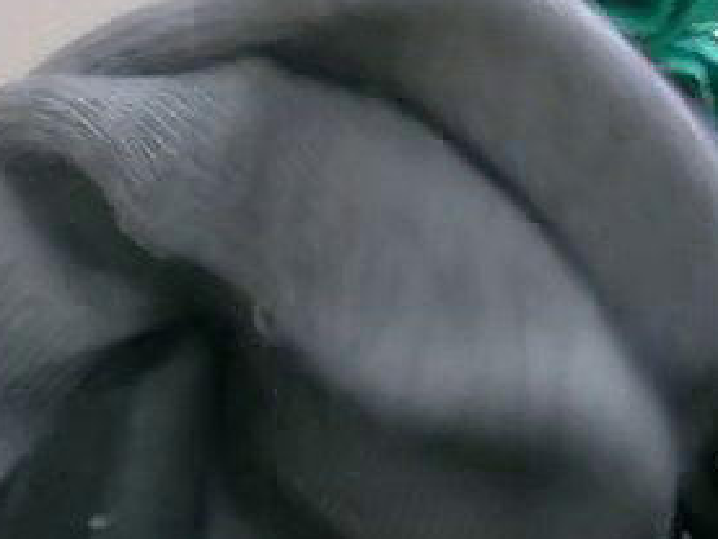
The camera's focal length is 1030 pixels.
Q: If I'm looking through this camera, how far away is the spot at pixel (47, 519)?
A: About 6.6cm
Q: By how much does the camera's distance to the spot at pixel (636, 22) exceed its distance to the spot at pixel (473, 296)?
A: About 27.7cm
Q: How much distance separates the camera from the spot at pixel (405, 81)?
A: About 8.5cm
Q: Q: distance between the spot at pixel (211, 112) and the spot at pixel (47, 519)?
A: About 3.7cm
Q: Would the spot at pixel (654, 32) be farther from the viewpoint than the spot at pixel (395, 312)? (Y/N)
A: Y
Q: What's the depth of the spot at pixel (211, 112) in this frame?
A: About 8.7cm
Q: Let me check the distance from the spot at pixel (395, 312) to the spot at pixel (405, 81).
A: About 2.0cm
